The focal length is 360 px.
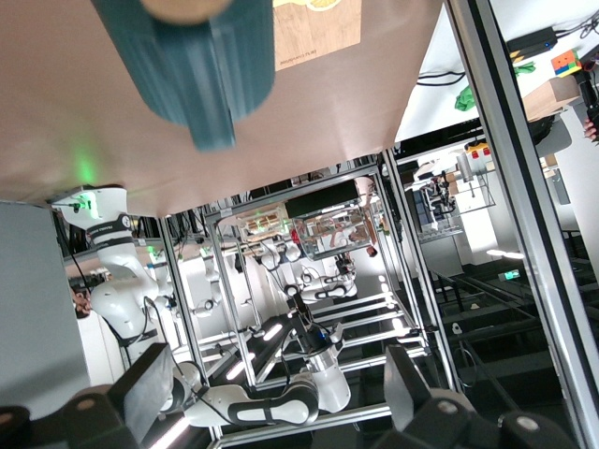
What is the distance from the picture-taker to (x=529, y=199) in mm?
459

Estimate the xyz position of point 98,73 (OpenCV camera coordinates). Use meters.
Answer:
(-0.326, -0.248, 0.575)

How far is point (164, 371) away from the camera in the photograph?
0.471 feet

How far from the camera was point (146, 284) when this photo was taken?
1.141 metres

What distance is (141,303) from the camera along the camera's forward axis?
3.574 feet

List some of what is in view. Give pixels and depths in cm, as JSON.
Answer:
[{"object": "cup", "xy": [187, 66], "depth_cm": 13.0}]

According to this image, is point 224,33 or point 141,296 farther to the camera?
point 141,296

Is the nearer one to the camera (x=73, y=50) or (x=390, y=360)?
(x=390, y=360)

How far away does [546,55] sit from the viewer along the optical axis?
1.063 meters

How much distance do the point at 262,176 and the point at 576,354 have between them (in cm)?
131.9

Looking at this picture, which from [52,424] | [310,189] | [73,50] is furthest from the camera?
[310,189]

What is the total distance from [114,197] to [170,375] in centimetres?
112.7

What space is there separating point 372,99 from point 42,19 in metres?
0.794

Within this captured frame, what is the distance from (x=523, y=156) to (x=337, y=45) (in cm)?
38.9

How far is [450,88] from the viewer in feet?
3.673

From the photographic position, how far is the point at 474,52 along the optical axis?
481mm

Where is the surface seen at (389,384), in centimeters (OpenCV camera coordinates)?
(3.5, 6.2, 14.4)

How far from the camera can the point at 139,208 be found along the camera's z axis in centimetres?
154.5
